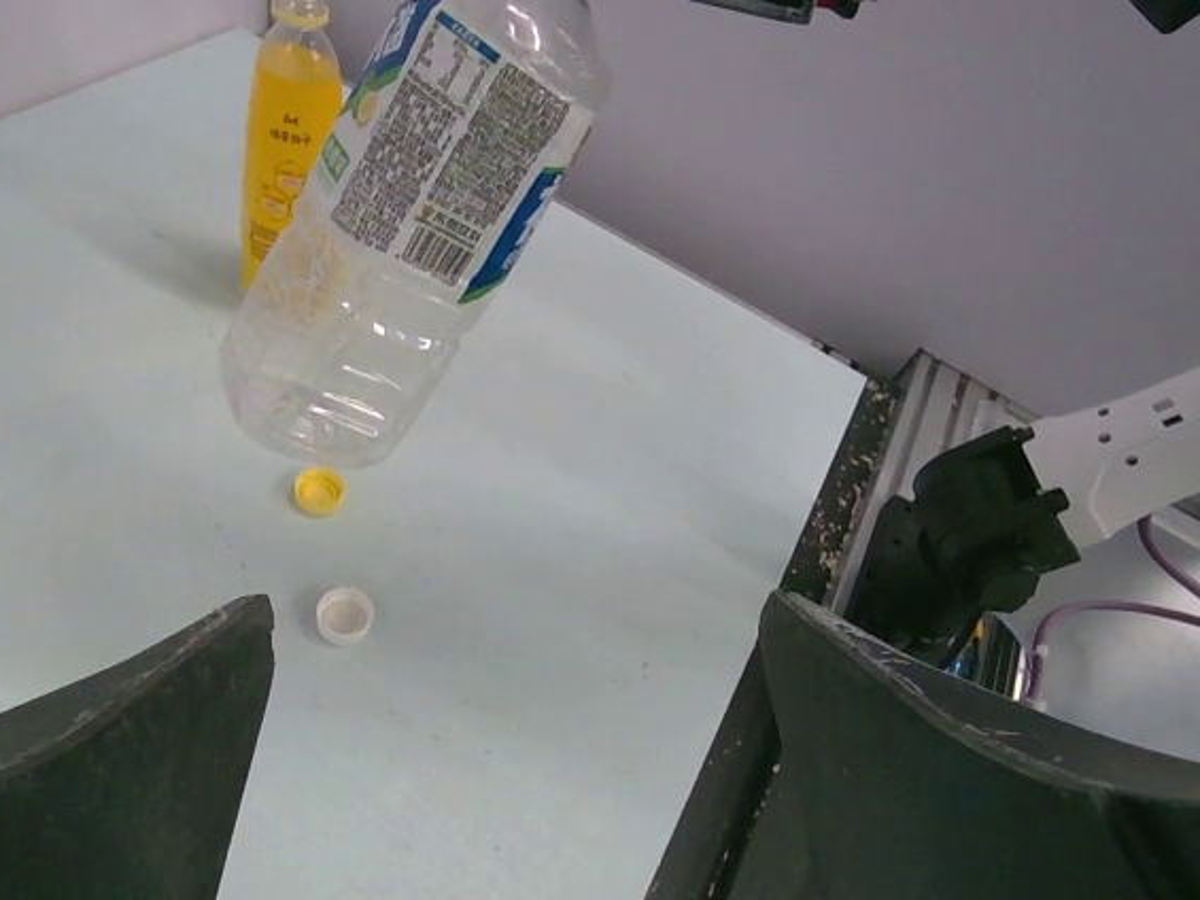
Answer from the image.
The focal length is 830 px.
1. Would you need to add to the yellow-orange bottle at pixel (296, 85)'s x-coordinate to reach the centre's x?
yes
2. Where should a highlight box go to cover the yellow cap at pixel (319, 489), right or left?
left
